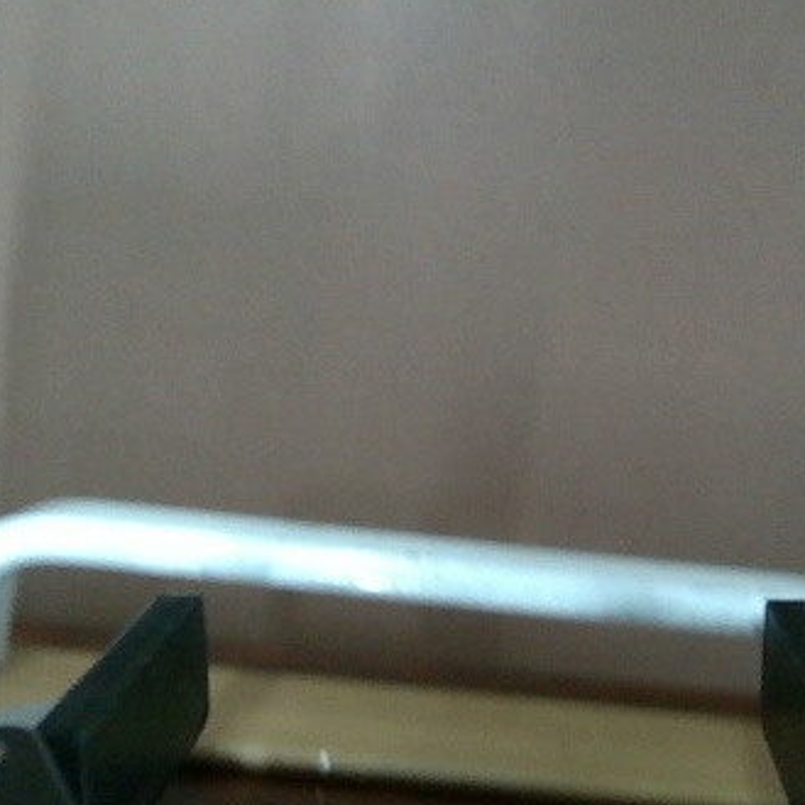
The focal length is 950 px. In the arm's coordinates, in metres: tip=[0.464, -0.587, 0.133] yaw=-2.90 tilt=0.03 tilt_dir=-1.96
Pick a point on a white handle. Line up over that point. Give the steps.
White handle: pixel (108, 537)
Going straight down, the gripper lands at: (503, 458)
Gap right in the picture ~ -0.065 m
Gap up in the picture ~ 0.021 m, ignoring height (the point only appears below the landing spot because of the viewpoint)
Picture right, in the arm's axes = (cos(yaw), sin(yaw)) = (cos(-2.90), sin(-2.90)) = (-0.971, -0.239)
Picture up, in the arm's axes = (-sin(yaw), cos(yaw)) = (0.239, -0.971)
Move = gap right * picture right + gap up * picture up = -0.065 * (-0.971, -0.239) + 0.021 * (0.239, -0.971) = (0.068, -0.005) m
New position = tip + move = (0.464, -0.587) + (0.068, -0.005) = (0.532, -0.592) m
Distance to move = sqrt(0.068**2 + (-0.005)**2) = 0.068 m
Lined up to begin with (within 0.02 m)? 0.068 >= 0.02, so no
